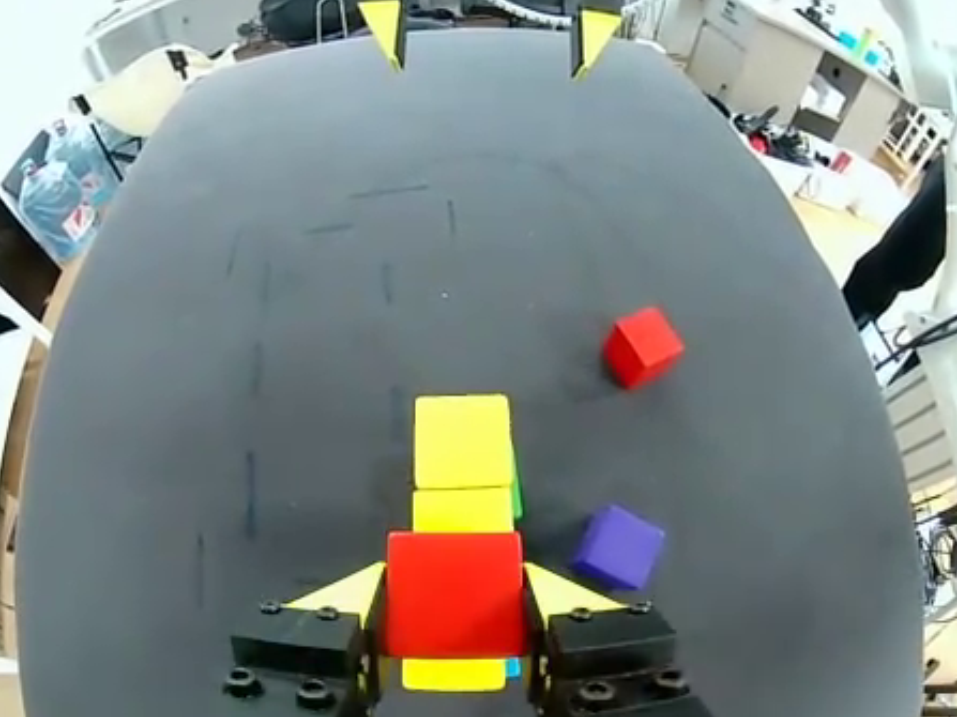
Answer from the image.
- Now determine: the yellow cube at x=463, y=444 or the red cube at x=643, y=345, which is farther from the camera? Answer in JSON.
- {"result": "red cube"}
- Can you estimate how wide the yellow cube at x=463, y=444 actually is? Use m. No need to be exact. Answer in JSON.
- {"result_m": 0.03}
